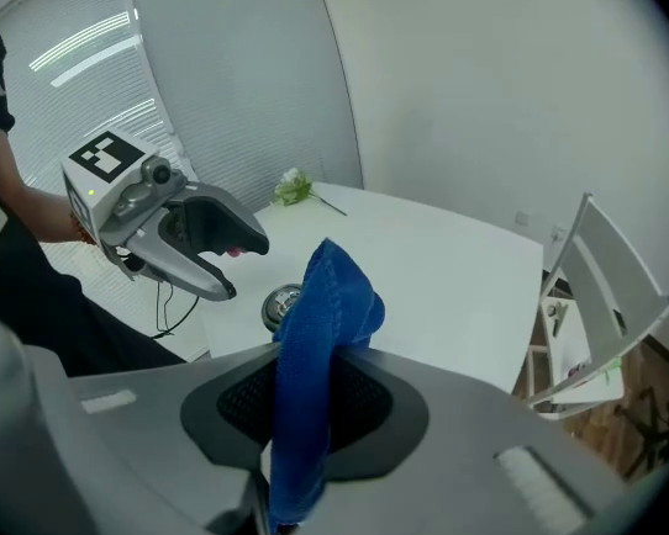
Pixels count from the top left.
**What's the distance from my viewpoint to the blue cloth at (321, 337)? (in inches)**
3.3 in.

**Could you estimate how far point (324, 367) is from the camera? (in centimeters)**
8.1 cm.

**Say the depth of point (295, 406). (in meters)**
0.076 m.

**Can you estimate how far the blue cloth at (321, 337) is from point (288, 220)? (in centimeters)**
51.8 cm.

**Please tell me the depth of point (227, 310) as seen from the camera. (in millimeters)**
326 mm.

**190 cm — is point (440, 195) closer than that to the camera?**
Yes.

